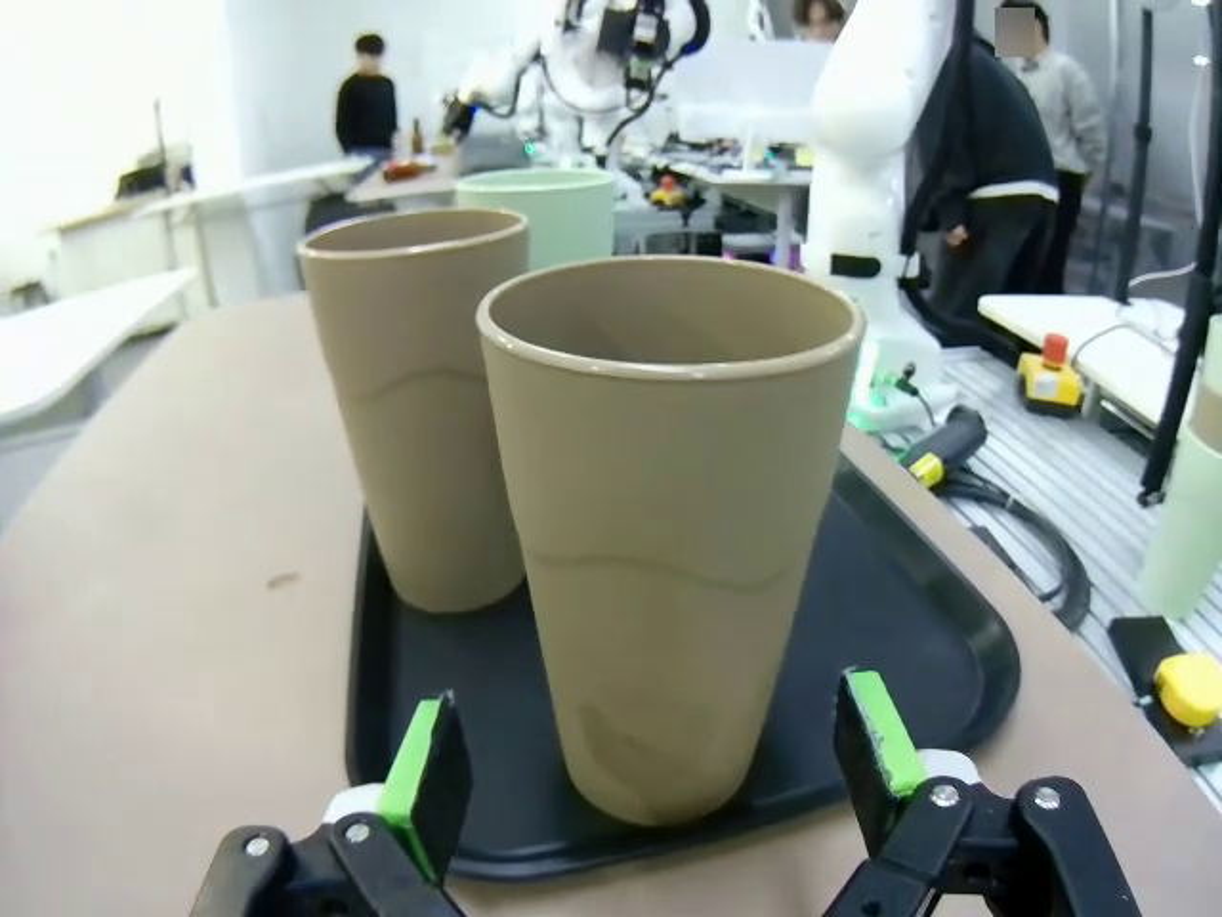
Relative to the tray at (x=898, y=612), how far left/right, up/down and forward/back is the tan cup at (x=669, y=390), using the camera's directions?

118 millimetres to the left, 76 millimetres up, 169 millimetres back

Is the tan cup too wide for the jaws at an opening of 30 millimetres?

Yes

